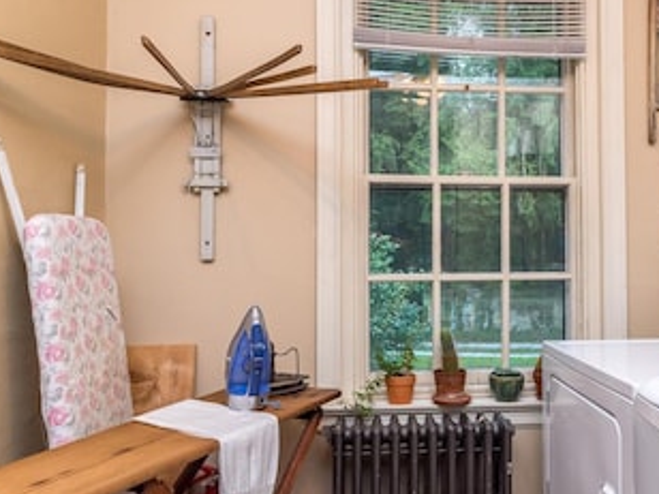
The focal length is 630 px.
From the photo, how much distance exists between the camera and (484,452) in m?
2.20

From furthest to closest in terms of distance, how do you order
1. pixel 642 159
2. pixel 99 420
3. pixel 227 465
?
pixel 642 159, pixel 99 420, pixel 227 465

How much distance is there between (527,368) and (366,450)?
76 cm

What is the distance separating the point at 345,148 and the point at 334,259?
0.43 metres

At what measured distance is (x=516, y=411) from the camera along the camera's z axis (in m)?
2.35

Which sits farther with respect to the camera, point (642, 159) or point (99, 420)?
point (642, 159)

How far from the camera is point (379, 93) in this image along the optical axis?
2567mm

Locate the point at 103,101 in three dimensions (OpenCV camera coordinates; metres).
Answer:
(-0.79, -0.53, 2.49)

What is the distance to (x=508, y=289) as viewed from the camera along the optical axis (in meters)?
2.51

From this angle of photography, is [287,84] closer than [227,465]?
No

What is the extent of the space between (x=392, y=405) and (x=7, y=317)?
4.19ft

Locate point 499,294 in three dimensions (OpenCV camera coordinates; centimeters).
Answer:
(71, 20, 252)

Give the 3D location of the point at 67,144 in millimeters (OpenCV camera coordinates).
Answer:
(-830, -339, 2262)

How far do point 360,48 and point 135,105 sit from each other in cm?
86

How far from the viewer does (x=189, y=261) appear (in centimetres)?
248

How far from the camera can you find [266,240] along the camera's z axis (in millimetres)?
2462

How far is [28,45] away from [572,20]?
1.88 meters

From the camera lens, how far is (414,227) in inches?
100

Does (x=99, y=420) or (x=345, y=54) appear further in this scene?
(x=345, y=54)

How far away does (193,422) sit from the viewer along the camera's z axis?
1.79 metres

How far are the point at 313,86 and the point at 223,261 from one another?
750 millimetres

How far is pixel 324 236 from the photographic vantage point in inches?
96.0

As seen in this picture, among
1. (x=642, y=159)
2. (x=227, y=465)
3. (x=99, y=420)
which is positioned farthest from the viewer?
(x=642, y=159)
